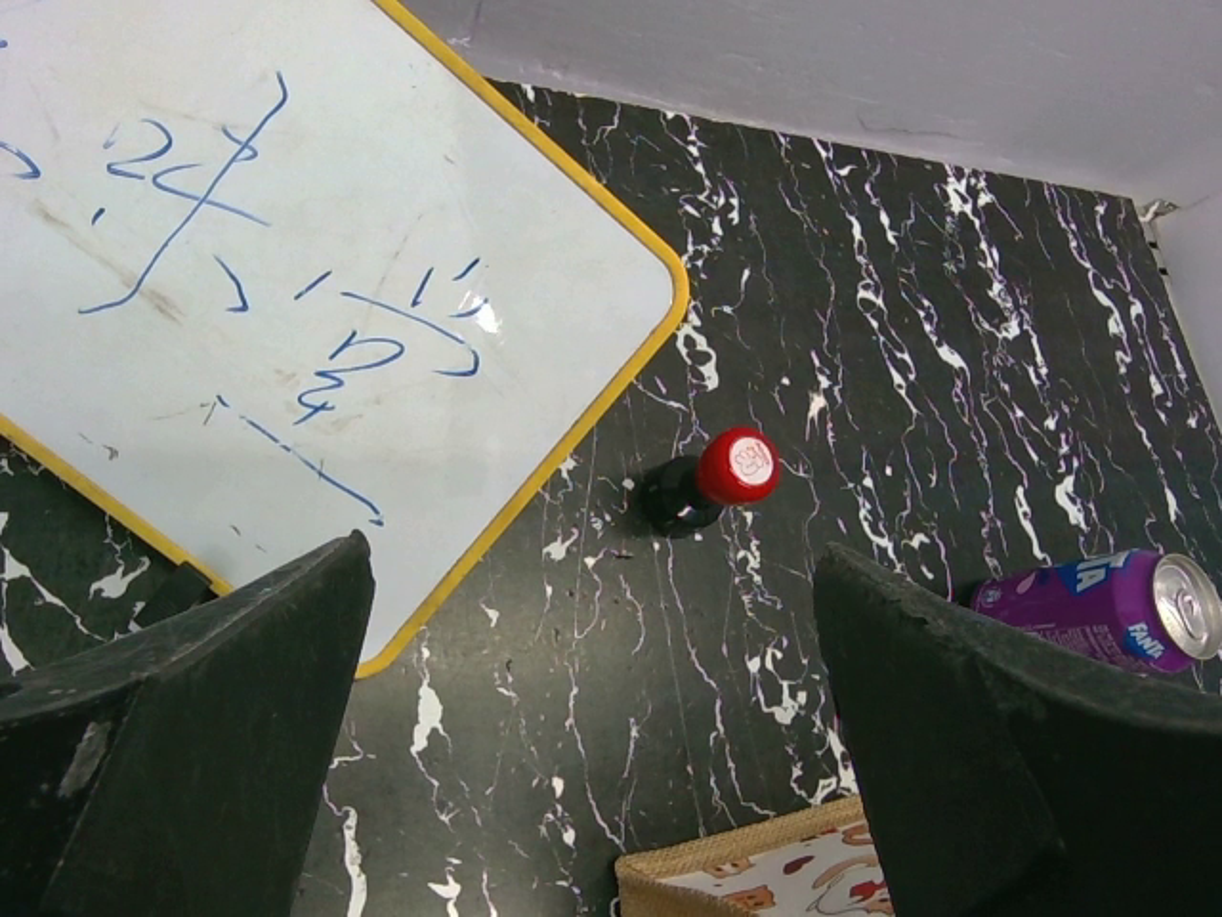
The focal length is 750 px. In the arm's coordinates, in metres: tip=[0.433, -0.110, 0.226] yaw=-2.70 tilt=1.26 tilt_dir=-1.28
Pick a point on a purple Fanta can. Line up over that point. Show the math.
Purple Fanta can: at (1131, 610)
Going straight down, the gripper lands at: (413, 647)
Offset right in the picture ≈ 0.344 m
Offset up in the picture ≈ 0.028 m
Picture right, in the arm's axes = (cos(yaw), sin(yaw)) = (cos(-2.70), sin(-2.70)) = (-0.904, -0.427)
Picture up, in the arm's axes = (-sin(yaw), cos(yaw)) = (0.427, -0.904)
Move = offset right * picture right + offset up * picture up = 0.344 * (-0.904, -0.427) + 0.028 * (0.427, -0.904) = (-0.299, -0.172) m
Goal = tip + move = (0.433, -0.110) + (-0.299, -0.172) = (0.134, -0.282) m
Length of the move = sqrt((-0.299)^2 + (-0.172)^2) = 0.345 m
Lined up to begin with (within 0.02 m)? 0.345 >= 0.02, so no
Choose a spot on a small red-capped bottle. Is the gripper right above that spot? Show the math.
Small red-capped bottle: at (684, 495)
Going straight down, the gripper lands at: (413, 647)
Offset right in the picture ≈ 0.129 m
Offset up in the picture ≈ 0.082 m
Picture right, in the arm's axes = (cos(yaw), sin(yaw)) = (cos(-2.70), sin(-2.70)) = (-0.904, -0.427)
Picture up, in the arm's axes = (-sin(yaw), cos(yaw)) = (0.427, -0.904)
Move = offset right * picture right + offset up * picture up = 0.129 * (-0.904, -0.427) + 0.082 * (0.427, -0.904) = (-0.082, -0.129) m
Goal = tip + move = (0.433, -0.110) + (-0.082, -0.129) = (0.351, -0.239) m
Length of the move = sqrt((-0.082)^2 + (-0.129)^2) = 0.153 m
Lined up (within 0.02 m)? 0.153 >= 0.02, so no
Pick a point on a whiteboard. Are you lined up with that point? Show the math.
Whiteboard: at (319, 300)
Going straight down, the gripper lands at: (413, 647)
Offset right in the picture ≈ -0.054 m
Offset up in the picture ≈ 0.116 m
Picture right, in the arm's axes = (cos(yaw), sin(yaw)) = (cos(-2.70), sin(-2.70)) = (-0.904, -0.427)
Picture up, in the arm's axes = (-sin(yaw), cos(yaw)) = (0.427, -0.904)
Move = offset right * picture right + offset up * picture up = -0.054 * (-0.904, -0.427) + 0.116 * (0.427, -0.904) = (0.098, -0.082) m
Goal = tip + move = (0.433, -0.110) + (0.098, -0.082) = (0.531, -0.192) m
Length of the move = sqrt(0.098^2 + (-0.082)^2) = 0.128 m
Lined up (within 0.02 m)? 0.128 >= 0.02, so no
